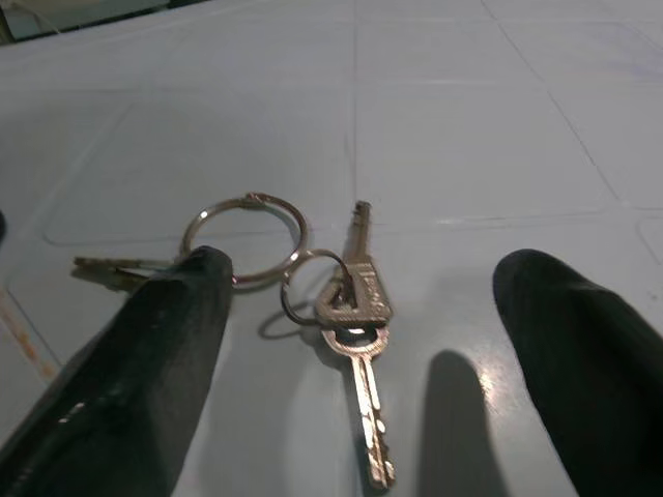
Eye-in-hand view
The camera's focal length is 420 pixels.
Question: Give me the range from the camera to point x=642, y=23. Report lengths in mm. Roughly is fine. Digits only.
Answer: 308

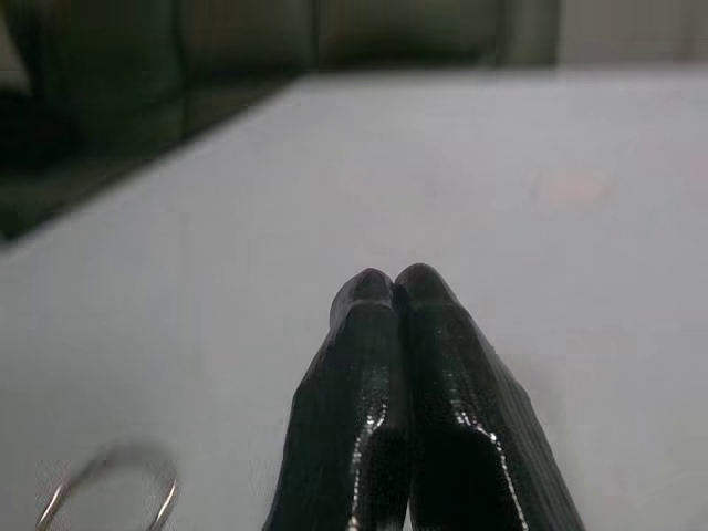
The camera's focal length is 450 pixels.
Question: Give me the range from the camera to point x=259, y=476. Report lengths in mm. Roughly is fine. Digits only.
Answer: 143

